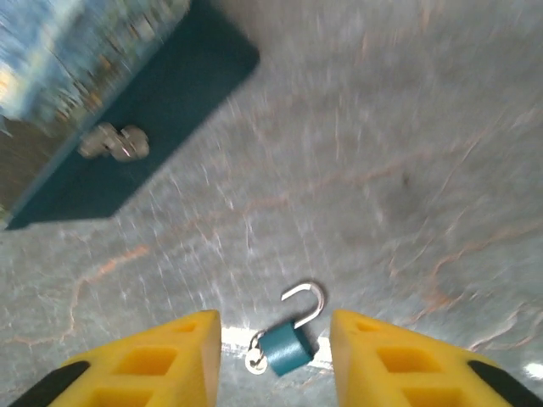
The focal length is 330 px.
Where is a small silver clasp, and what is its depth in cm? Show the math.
Pixel: (114, 142)
Endpoints: (83, 138), (148, 146)
Size in the image = √((148 − 83)² + (146 − 138)²) = 65 px
True size ≈ 3.6 cm
Distance from the camera = focal length × true size / size in the image = 330 × 3.6 / 65 = 18.3 cm
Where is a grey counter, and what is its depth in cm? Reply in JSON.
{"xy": [408, 170], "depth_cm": 17.0}
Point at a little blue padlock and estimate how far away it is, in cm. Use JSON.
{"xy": [284, 349], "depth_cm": 18.2}
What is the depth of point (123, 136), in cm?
17.7
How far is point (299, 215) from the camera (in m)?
0.192
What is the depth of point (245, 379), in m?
0.206
